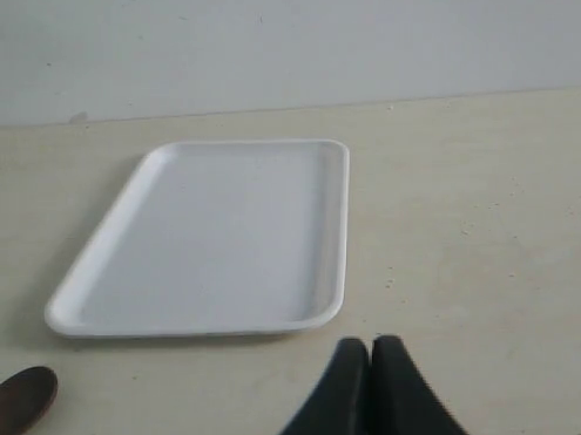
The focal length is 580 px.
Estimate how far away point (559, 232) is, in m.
0.457
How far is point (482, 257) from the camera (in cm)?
43.4
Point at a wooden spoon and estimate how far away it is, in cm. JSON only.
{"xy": [27, 394], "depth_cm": 32.0}
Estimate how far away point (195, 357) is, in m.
0.358
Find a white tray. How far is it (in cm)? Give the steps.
Pixel: (223, 236)
Edge pixels: (90, 241), (345, 234)
Size in pixels = √((345 - 90)² + (241 - 234)²) = 255 px
Physical size ≈ 19.4 cm
Distance = focal length × physical size / size in pixels = 580 × 19.4 / 255 = 44.1 cm
